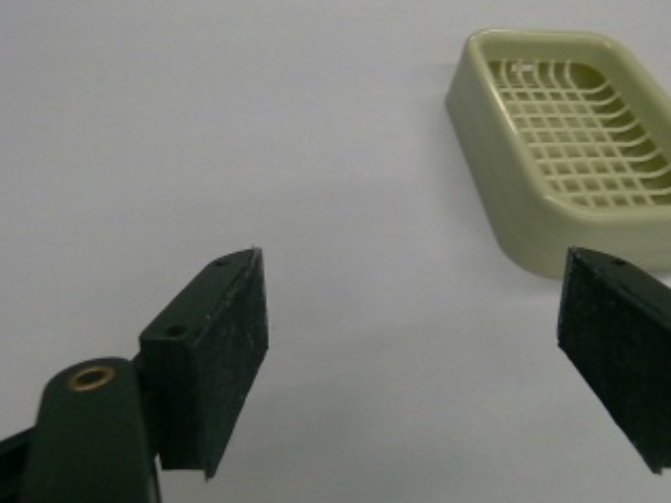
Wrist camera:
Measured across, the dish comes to 12.9 cm.
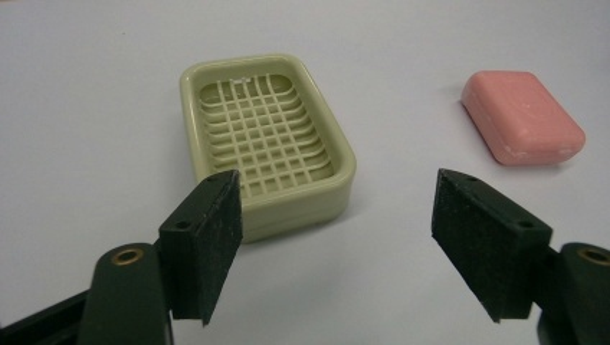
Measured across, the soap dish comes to 8.2 cm.
